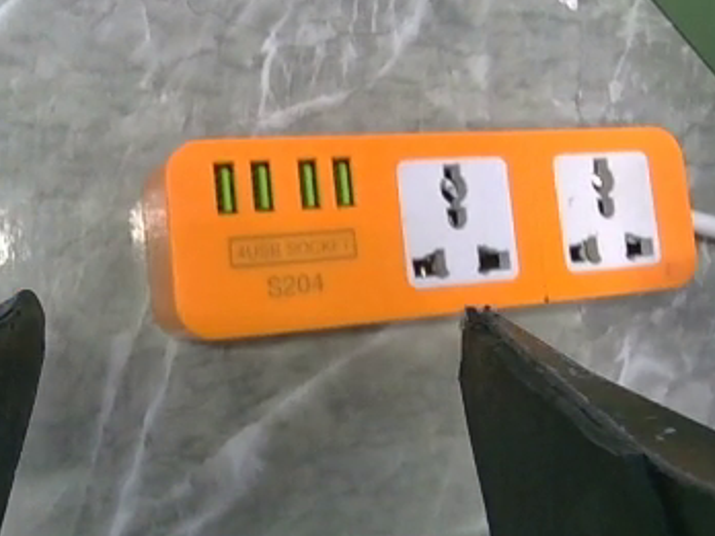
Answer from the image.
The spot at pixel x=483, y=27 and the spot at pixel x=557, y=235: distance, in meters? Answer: 0.078 meters
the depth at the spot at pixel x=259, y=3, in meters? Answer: 0.233 meters
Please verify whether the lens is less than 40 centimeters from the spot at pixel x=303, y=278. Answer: Yes
